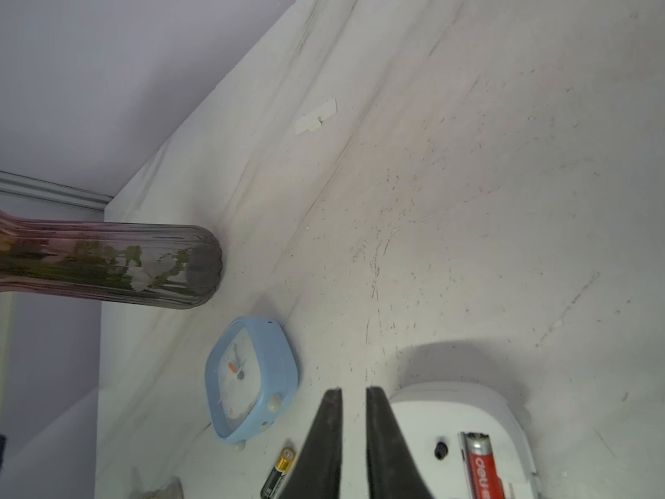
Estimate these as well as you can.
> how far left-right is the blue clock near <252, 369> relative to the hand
Left: 95 millimetres
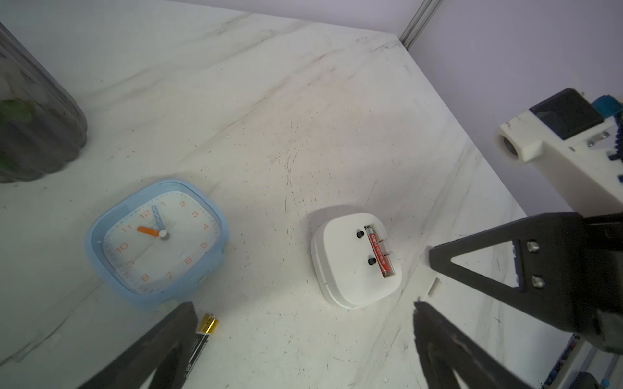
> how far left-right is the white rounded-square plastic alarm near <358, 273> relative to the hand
Right: 54 millimetres
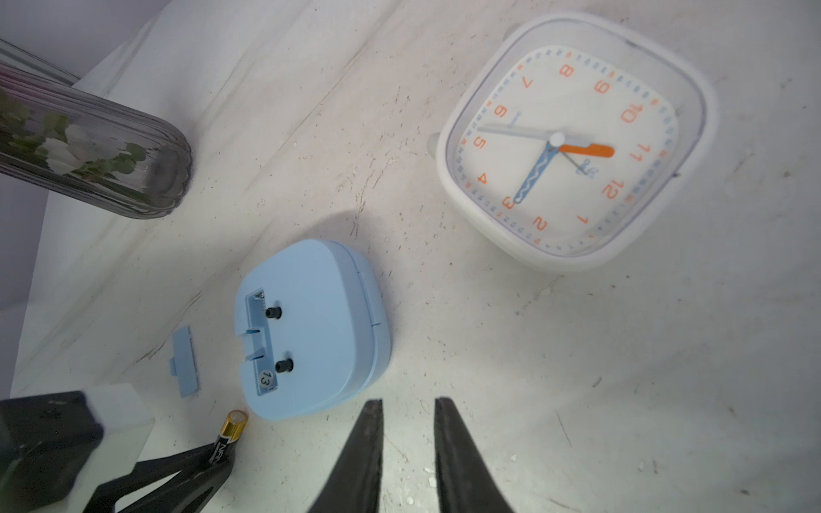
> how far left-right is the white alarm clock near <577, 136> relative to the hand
Right: 73 millimetres
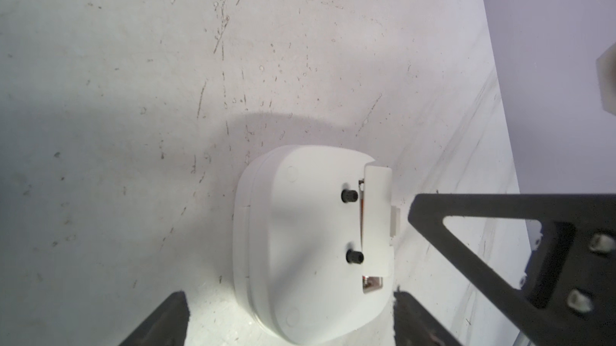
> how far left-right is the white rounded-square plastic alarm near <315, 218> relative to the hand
Right: 11 millimetres
